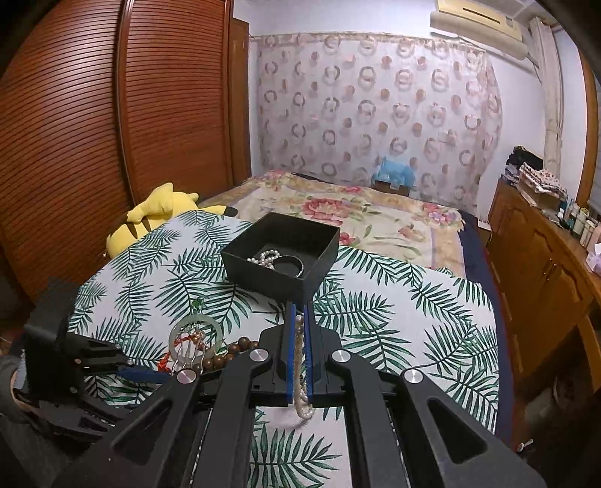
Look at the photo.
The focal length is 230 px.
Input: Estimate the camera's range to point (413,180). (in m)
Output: 1.735 meters
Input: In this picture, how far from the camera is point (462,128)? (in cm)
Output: 133.4 centimeters
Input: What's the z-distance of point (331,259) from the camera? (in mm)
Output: 348 millimeters
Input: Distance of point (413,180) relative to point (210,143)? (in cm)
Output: 159.4 centimeters
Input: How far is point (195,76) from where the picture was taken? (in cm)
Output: 87.6 centimeters
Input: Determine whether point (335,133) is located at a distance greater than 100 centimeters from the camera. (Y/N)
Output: Y
